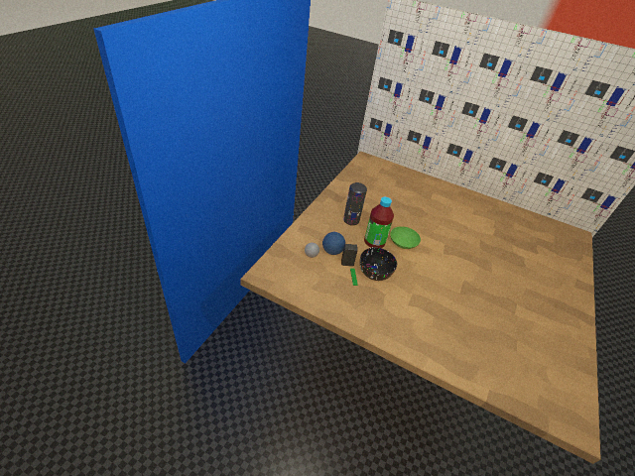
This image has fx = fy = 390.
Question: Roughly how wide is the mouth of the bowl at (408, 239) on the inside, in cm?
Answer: 9.0

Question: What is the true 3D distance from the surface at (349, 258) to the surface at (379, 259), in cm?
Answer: 9.3

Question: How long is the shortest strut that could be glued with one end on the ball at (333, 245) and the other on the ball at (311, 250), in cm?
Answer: 1.2

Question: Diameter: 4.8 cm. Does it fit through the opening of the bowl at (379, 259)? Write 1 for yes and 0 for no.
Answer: 1

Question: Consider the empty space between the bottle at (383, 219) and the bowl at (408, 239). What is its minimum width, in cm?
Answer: 0.9

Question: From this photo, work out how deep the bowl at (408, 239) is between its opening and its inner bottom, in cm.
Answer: 2.6

